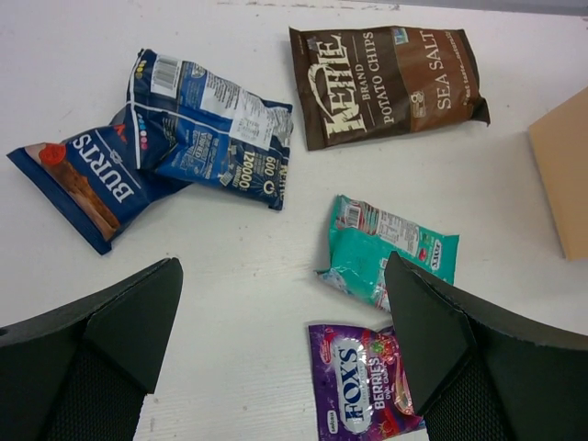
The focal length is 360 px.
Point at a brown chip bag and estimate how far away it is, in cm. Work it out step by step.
Pixel: (386, 83)
Endpoints: (298, 90), (474, 59)
Apparent size = sqrt((474 - 298)^2 + (90 - 59)^2) = 179 px
True size: about 25.7 cm
Depth = focal length * true size / apparent size = 360 * 25.7 / 179 = 51.7 cm
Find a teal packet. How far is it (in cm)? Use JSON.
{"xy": [362, 255], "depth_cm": 41.2}
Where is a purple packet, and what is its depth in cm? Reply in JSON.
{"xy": [363, 387], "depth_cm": 39.0}
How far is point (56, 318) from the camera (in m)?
0.089
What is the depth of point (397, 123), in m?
0.483
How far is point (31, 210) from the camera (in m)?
0.392
